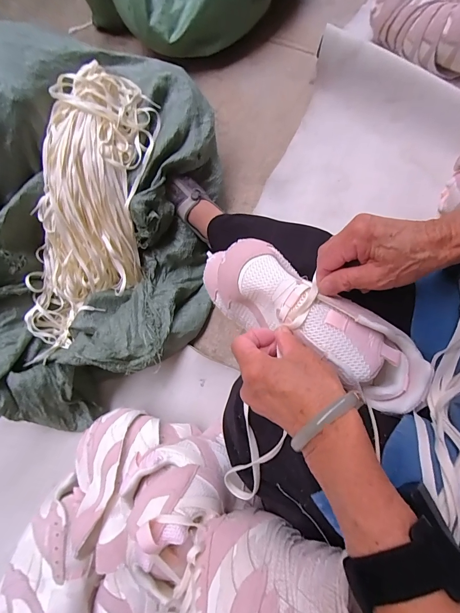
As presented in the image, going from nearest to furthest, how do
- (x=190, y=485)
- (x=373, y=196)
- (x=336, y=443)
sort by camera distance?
(x=336, y=443) → (x=190, y=485) → (x=373, y=196)

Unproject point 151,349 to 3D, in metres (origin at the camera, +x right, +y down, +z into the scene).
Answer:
(-0.147, 0.082, 0.591)

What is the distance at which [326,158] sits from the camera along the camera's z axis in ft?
2.747

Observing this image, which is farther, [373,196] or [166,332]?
[373,196]

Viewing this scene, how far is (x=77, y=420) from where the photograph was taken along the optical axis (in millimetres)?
640

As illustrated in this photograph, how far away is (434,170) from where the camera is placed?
0.793 meters

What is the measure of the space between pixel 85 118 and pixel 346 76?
690 mm

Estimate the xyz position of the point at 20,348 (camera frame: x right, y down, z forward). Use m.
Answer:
(-0.400, 0.080, 0.600)

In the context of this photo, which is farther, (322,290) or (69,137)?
(69,137)

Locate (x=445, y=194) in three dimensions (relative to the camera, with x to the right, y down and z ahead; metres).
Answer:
(0.502, -0.261, 0.731)

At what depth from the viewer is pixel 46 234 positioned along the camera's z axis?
0.629 metres

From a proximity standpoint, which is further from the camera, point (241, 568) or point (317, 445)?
point (241, 568)

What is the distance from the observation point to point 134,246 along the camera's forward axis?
644 mm

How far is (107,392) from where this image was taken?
25.59 inches

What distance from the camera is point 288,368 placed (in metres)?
0.243

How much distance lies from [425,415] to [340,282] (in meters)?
0.175

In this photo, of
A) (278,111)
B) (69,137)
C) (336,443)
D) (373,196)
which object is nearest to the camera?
(336,443)

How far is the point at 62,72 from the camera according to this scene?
1.901 feet

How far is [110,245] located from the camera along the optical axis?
0.622 m

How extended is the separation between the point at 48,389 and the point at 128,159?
462 mm

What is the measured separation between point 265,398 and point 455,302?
22.7 cm

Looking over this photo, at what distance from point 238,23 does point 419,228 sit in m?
1.038

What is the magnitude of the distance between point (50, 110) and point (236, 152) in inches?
17.97
